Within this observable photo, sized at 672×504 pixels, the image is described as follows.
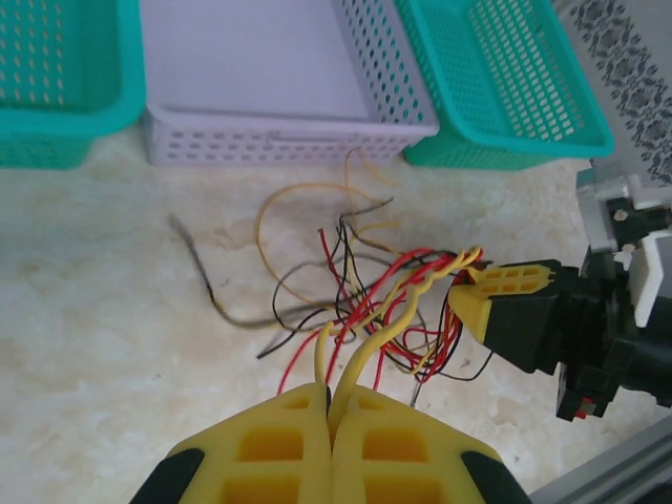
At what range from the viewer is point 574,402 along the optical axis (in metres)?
0.227

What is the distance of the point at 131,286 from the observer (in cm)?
29.5

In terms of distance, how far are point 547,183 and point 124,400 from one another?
57.3 cm

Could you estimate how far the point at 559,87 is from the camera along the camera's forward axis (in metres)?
0.514

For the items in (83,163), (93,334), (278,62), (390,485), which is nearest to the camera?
(390,485)

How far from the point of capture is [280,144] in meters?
0.339

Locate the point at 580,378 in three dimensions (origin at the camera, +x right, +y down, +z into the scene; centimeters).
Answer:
(13.3, 6.5, 21.7)

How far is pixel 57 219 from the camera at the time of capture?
0.945 feet

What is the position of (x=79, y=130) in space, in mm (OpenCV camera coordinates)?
(-129, -64, 211)

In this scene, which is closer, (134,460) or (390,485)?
(390,485)

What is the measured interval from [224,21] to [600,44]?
0.648m

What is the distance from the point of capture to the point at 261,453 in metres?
0.074

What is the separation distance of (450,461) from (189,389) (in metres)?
0.262

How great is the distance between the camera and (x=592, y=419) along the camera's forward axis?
45.3 cm

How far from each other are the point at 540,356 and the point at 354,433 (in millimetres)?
225

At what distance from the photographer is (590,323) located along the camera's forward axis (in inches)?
9.11

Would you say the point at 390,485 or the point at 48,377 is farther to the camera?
the point at 48,377
